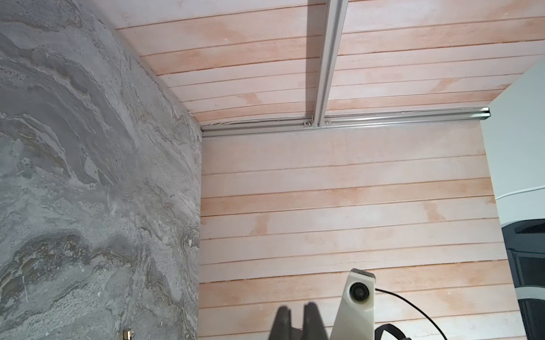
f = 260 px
Q1. Given the spot at pixel <60, 234> and the spot at pixel <264, 217>, return the one farther from the camera.
A1. The spot at pixel <264, 217>

Q2. Taking depth into account, what's the distance between the spot at pixel <10, 124> and the spot at pixel <142, 318>?
A2. 34.8cm

Q3. The spot at pixel <10, 124> is how far from the camera?
A3. 28.9cm

